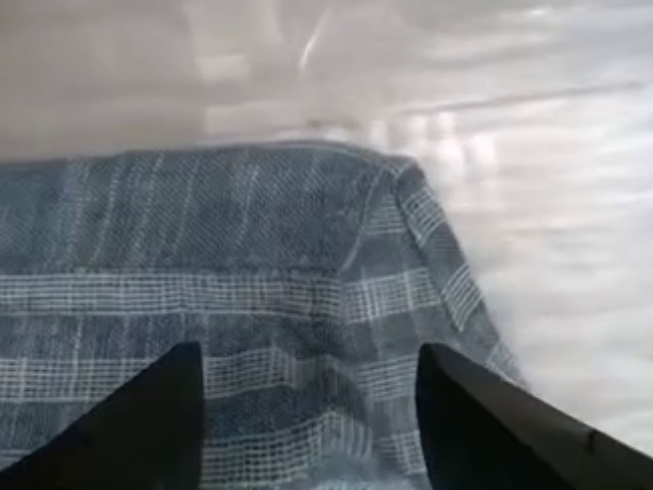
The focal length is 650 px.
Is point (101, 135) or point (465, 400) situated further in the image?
point (101, 135)

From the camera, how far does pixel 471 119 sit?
0.439 ft

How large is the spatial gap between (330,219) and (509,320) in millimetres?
41

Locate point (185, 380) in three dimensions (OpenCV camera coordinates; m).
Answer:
(-0.019, 0.018, 0.087)

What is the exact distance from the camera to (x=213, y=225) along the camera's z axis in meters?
0.128

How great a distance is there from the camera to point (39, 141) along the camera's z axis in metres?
0.123

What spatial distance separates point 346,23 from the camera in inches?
5.14

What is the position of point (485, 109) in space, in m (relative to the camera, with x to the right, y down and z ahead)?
(0.031, -0.027, 0.134)

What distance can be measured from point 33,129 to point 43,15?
0.022 metres

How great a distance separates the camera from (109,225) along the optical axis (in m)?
0.125

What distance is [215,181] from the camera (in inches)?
5.03

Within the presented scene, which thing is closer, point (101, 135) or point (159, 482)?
point (159, 482)

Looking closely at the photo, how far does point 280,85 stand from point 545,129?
0.053 meters

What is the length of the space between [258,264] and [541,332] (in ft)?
0.190

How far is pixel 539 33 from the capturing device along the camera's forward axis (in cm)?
13.6

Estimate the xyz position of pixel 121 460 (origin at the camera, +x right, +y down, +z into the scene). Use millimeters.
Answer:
(-21, 22, 63)

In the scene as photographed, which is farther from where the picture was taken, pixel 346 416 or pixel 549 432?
pixel 346 416

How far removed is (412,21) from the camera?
13.2 centimetres

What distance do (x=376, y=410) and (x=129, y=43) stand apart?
0.087m

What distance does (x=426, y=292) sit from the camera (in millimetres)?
133

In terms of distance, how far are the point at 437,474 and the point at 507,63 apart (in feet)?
0.267
